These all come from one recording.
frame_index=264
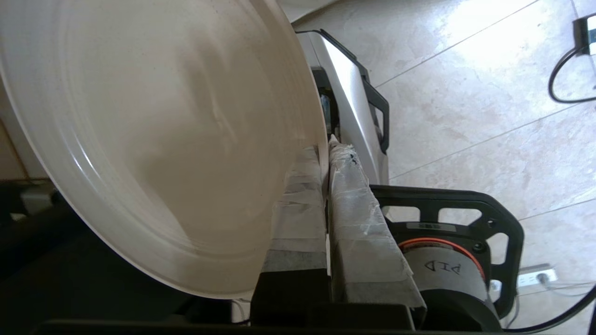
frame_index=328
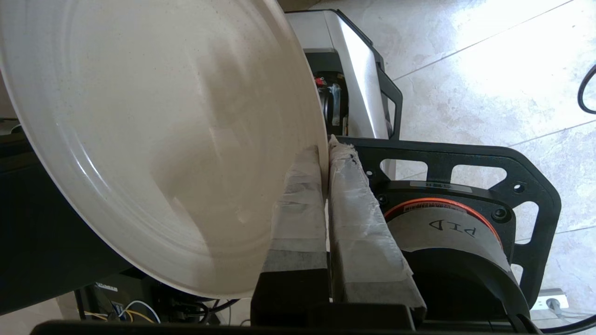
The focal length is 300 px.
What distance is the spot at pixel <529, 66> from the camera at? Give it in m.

approx. 0.883 m

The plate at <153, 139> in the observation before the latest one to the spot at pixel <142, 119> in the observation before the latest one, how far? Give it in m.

approx. 0.012 m

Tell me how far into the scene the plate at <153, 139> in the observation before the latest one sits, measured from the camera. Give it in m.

approx. 0.171 m

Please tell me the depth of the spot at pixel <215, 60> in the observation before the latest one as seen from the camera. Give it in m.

approx. 0.143 m

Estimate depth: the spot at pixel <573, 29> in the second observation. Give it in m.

approx. 0.820 m

